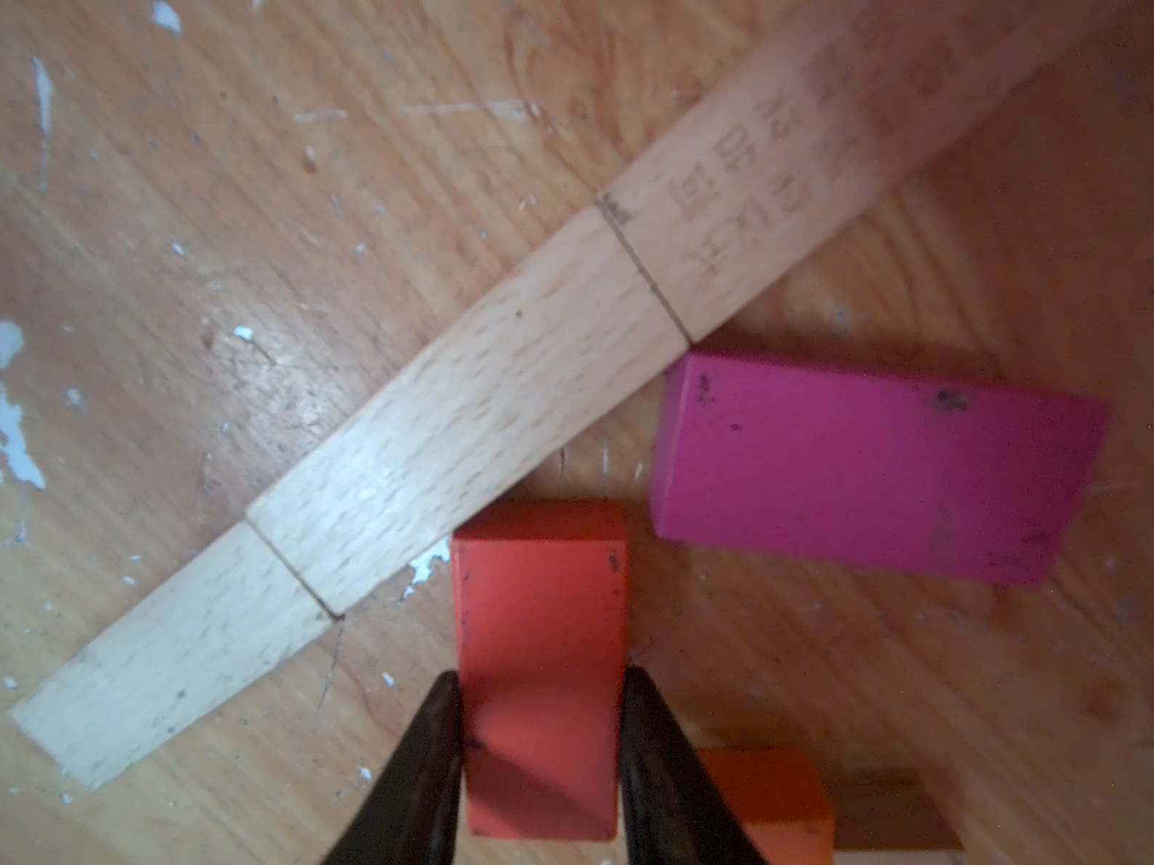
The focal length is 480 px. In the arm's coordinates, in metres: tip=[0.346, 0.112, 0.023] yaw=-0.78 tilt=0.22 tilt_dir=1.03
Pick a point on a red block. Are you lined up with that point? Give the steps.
Red block: at (539, 584)
Spot straight below the gripper: (546, 699)
Gap right in the picture ~ -0.001 m
Gap up in the picture ~ 0.028 m
Picture right, in the arm's axes = (cos(yaw), sin(yaw)) = (cos(-0.78), sin(-0.78)) = (0.711, -0.703)
Picture up, in the arm's axes = (-sin(yaw), cos(yaw)) = (0.703, 0.711)
Move = gap right * picture right + gap up * picture up = -0.001 * (0.711, -0.703) + 0.028 * (0.703, 0.711) = (0.019, 0.021) m
Target = tip + move = (0.346, 0.112) + (0.019, 0.021) = (0.365, 0.133) m
Distance to move = sqrt(0.019**2 + 0.021**2) = 0.028 m
Lined up (within 0.02 m)? 0.028 >= 0.02, so no
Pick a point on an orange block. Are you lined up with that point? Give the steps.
Orange block: at (763, 793)
Spot straight below the gripper: (546, 699)
Gap right in the picture ~ 0.043 m
Gap up in the picture ~ -0.018 m
Picture right, in the arm's axes = (cos(yaw), sin(yaw)) = (cos(-0.78), sin(-0.78)) = (0.711, -0.703)
Picture up, in the arm's axes = (-sin(yaw), cos(yaw)) = (0.703, 0.711)
Move = gap right * picture right + gap up * picture up = 0.043 * (0.711, -0.703) + (-0.018) * (0.703, 0.711) = (0.018, -0.043) m
Target = tip + move = (0.346, 0.112) + (0.018, -0.043) = (0.364, 0.069) m
Distance to move = sqrt(0.018**2 + (-0.043)**2) = 0.047 m
Lined up (within 0.02 m)? 0.047 >= 0.02, so no
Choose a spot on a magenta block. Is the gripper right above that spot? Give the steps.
Magenta block: at (876, 463)
Spot straight below the gripper: (546, 699)
Gap right in the picture ~ 0.050 m
Gap up in the picture ~ 0.049 m
Picture right, in the arm's axes = (cos(yaw), sin(yaw)) = (cos(-0.78), sin(-0.78)) = (0.711, -0.703)
Picture up, in the arm's axes = (-sin(yaw), cos(yaw)) = (0.703, 0.711)
Move = gap right * picture right + gap up * picture up = 0.050 * (0.711, -0.703) + 0.049 * (0.703, 0.711) = (0.070, 0.000) m
Target = tip + move = (0.346, 0.112) + (0.070, 0.000) = (0.416, 0.112) m
Distance to move = sqrt(0.070**2 + 0.000**2) = 0.070 m
Lined up (within 0.02 m)? 0.070 >= 0.02, so no
